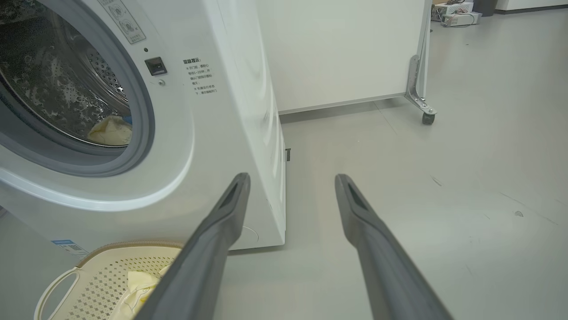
Need depth of the surface at x=462, y=84 from the camera. Answer in a sentence.
It's roughly 1.138 metres from the lens.
Estimate the camera's range to the surface at x=205, y=55. Answer in a sentence.
I'd estimate 0.266 metres.
How far off is the surface at x=262, y=75 from whoever took this picture? Tell me briefly.
0.526 metres or so.
Looking at this photo, would you say the surface at x=464, y=298 is nearer to the camera than the surface at x=122, y=106? Answer yes or no.
yes
how much behind the surface at x=56, y=250 is the surface at x=470, y=14
Answer in a sentence.
It's 1.501 metres farther away.
Estimate the true distance between the surface at x=464, y=298 and the surface at x=462, y=84. Tell me briefly.
Just about 1.170 metres.
How far is the surface at x=262, y=75 located from the surface at x=470, y=14? Tell me briefly.
About 2.953 metres apart.
